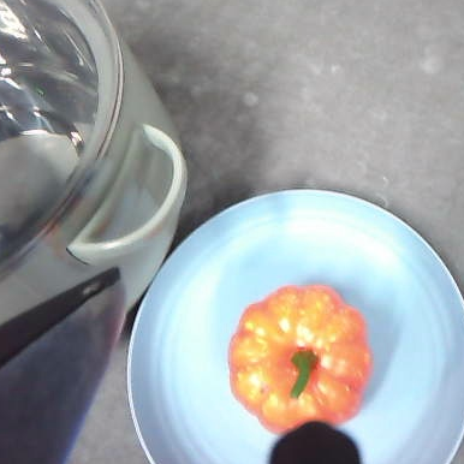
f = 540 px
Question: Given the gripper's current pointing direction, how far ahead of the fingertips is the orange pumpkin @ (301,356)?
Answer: 11.1 centimetres ahead.

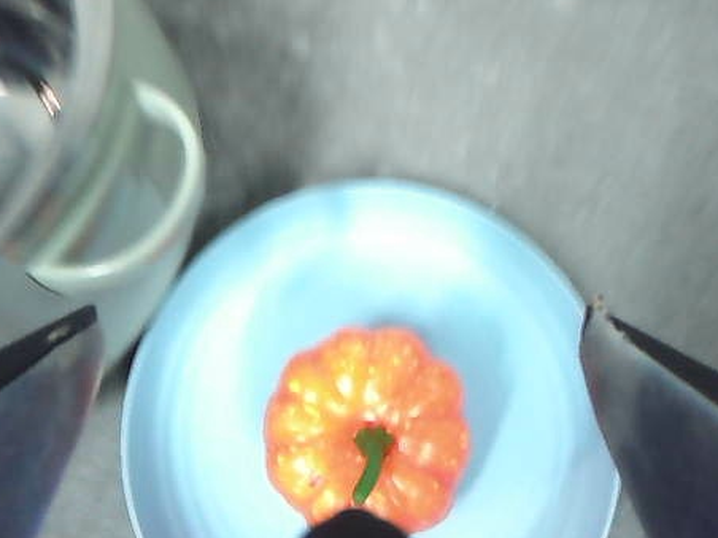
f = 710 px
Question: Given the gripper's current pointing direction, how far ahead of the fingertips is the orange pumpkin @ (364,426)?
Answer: 9.3 centimetres ahead.

